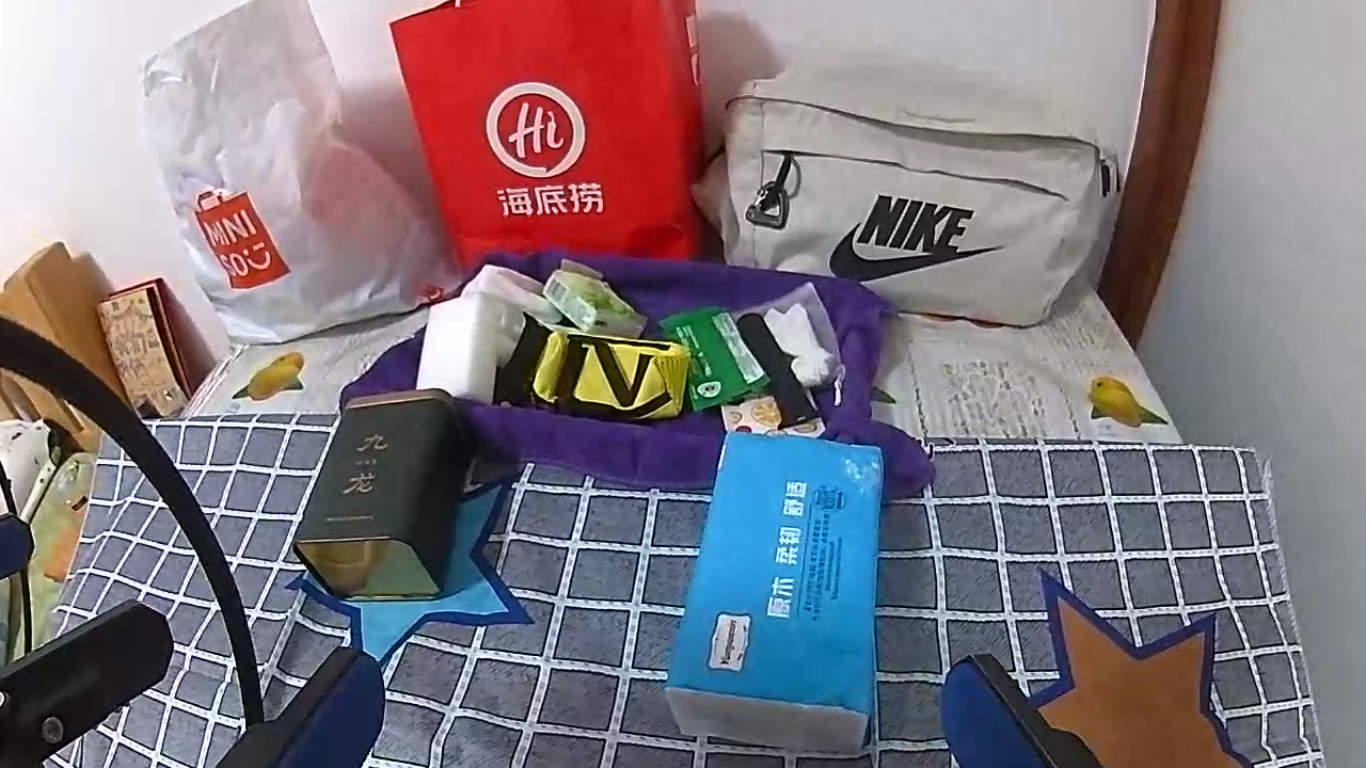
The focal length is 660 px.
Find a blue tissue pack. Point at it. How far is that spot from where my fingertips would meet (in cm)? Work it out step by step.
Where the fingertips would meet: at (670, 646), depth ≈ 12.9 cm
Blue tissue pack: at (772, 657), depth ≈ 26.5 cm
Ahead = object depth - fingertip depth = 26.5 - 12.9 = 13.6 cm
Right of the fingertips ≈ 4.4 cm
Down from the fingertips ≈ 4.4 cm
Straight-line distance = √(ahead² + right² + down²) = √(13.6² + 4.4² + 4.4²) = 15.0 cm
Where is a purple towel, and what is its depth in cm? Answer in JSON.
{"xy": [678, 450], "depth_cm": 38.9}
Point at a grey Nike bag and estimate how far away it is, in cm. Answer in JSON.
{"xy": [932, 186], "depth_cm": 45.6}
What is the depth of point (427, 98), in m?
0.462
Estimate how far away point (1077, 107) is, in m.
0.506
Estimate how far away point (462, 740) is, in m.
0.300
